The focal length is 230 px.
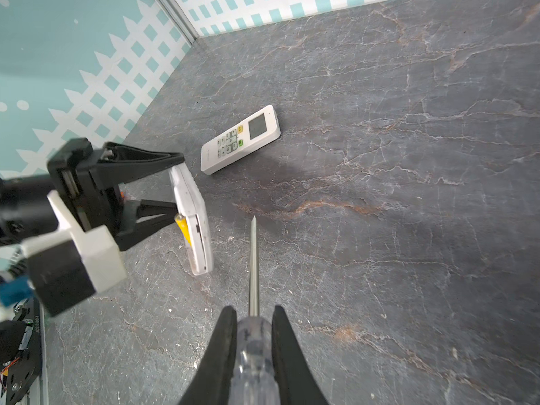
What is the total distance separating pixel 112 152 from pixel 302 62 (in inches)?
11.61

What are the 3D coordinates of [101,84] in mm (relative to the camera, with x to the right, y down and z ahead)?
(-470, -307, 589)

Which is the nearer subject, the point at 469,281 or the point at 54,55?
the point at 469,281

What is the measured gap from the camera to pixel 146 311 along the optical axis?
0.297m

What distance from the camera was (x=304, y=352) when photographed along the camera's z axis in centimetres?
19.4

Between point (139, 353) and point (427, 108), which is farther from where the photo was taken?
point (139, 353)

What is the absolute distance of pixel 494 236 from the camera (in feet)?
0.558

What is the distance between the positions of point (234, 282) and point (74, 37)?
70.1 cm

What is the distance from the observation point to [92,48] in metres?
0.551

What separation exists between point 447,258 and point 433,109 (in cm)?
13.4

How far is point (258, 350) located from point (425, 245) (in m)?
0.169

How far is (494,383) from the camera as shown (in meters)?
0.145

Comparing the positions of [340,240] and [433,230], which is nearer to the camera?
[433,230]

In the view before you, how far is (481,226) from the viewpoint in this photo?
0.176 m

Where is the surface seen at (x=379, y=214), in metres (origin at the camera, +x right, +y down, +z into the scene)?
(0.097, 0.009, 0.211)

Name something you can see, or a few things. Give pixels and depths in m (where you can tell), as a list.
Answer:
- clear-handled screwdriver (254,262)
- counter (427,245): 0.185 m

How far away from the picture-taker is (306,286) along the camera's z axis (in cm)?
21.5

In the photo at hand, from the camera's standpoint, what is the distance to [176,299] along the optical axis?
0.279 meters
